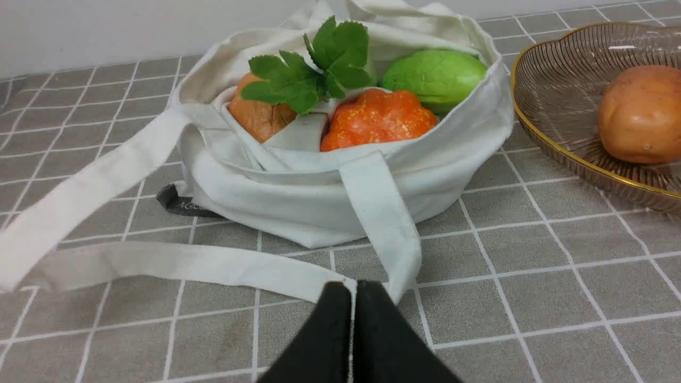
What's the camera's distance to the bag located at (319, 202)?
1: 257 millimetres
2: 427 millimetres
Answer:
1
What's the distance to the point at (514, 157) from the camera position?
1: 370 millimetres
2: 618 millimetres
Answer:
1
camera distance: the point at (576, 136) less than the point at (221, 351)?
1: No
2: Yes
Answer:
1
From this vantage point, how far off is the point at (110, 357)?
1: 260 millimetres
2: 120 millimetres
Answer:
1
